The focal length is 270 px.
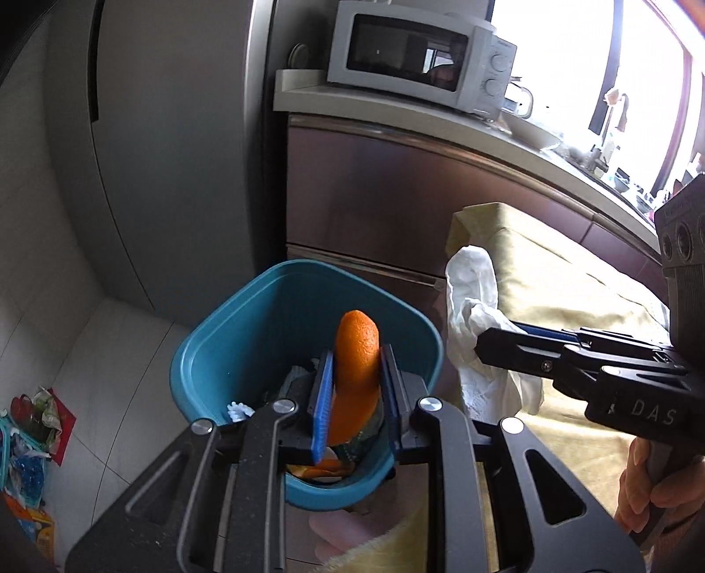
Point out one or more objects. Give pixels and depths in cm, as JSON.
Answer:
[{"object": "orange peel", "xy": [357, 361], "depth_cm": 11.0}]

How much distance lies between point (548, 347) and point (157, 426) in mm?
988

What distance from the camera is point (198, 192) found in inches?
18.59

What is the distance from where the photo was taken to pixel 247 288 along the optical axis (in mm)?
238

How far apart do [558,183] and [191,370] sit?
663 millimetres

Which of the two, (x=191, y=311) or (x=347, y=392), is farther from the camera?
(x=191, y=311)

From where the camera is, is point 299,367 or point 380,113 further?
point 380,113

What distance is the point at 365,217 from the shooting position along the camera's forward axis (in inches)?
22.41

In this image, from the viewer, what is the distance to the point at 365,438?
25.0 cm

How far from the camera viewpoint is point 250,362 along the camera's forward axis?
28.0 cm

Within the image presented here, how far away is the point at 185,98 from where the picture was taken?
1.082 ft

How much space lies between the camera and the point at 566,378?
0.264ft

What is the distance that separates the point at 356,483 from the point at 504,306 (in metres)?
0.18

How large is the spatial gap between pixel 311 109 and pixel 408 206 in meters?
0.27

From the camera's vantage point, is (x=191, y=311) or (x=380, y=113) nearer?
(x=380, y=113)

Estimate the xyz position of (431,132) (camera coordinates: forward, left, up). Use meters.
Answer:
(0.417, -0.136, 0.273)

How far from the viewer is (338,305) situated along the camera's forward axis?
0.29m

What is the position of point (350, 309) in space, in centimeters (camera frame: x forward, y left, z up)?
(28.3, 0.5, -2.5)
